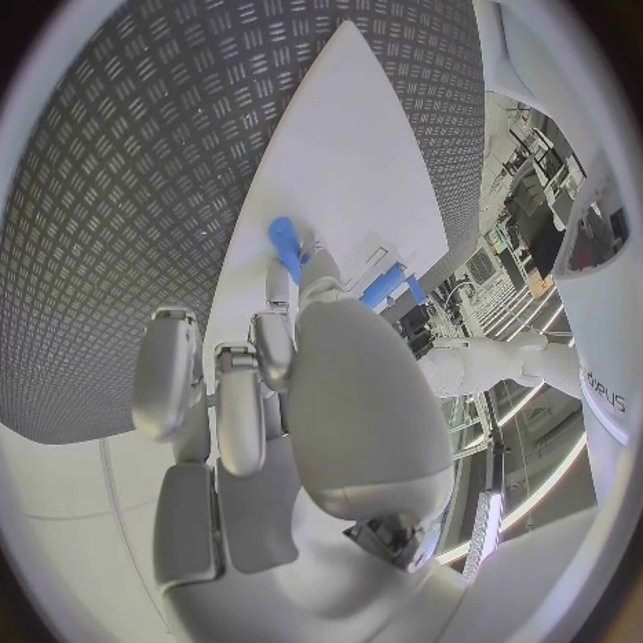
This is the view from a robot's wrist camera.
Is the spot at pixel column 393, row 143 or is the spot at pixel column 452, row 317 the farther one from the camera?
spot at pixel column 452, row 317
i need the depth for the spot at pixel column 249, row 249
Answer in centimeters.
10.7
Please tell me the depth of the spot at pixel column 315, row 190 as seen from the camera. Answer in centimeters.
9.7
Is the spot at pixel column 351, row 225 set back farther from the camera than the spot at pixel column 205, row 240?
Yes
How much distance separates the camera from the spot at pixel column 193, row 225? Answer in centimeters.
7.7
